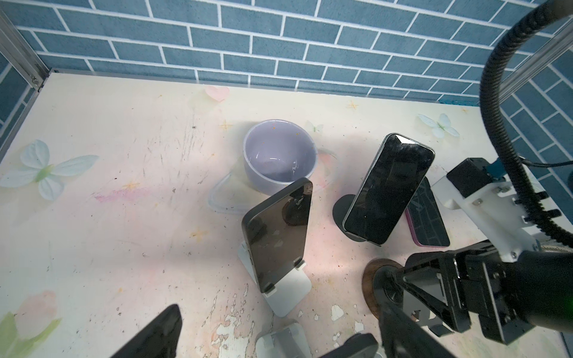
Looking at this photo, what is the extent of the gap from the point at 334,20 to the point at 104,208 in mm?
531

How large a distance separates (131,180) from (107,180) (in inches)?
1.36

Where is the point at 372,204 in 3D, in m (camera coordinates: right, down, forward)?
(0.138, 0.013, 0.297)

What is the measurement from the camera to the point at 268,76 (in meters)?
0.51

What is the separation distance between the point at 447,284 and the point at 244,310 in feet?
0.76

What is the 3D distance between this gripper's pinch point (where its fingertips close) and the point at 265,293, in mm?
172

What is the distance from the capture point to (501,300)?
15.6 centimetres

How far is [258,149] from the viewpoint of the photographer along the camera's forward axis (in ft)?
1.16

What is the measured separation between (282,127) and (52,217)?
0.36m

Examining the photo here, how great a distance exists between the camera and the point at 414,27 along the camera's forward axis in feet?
1.45

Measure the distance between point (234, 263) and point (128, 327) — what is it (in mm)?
142

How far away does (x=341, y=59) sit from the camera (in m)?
0.49

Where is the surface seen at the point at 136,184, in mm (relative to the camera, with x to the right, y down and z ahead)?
(-233, -18, 328)

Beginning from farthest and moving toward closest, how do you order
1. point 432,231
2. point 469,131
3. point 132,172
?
point 469,131
point 432,231
point 132,172

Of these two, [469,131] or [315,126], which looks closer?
[315,126]

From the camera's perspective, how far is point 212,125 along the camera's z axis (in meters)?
0.41

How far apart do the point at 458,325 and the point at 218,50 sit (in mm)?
562

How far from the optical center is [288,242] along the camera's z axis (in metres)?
0.21

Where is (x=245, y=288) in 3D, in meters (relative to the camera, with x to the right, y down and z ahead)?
(-0.048, 0.123, 0.287)

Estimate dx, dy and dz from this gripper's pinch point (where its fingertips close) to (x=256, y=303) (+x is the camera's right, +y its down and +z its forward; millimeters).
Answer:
(-30, 89, 187)

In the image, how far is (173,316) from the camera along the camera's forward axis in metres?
0.09

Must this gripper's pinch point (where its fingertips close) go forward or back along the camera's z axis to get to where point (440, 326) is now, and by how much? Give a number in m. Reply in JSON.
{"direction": "forward", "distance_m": 0.093}

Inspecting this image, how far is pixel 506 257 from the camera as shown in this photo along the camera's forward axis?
159mm

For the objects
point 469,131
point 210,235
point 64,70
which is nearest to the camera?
point 210,235

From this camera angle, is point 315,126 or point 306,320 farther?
point 315,126

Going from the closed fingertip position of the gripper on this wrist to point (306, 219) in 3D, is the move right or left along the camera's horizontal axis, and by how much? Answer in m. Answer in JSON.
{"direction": "right", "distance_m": 0.029}
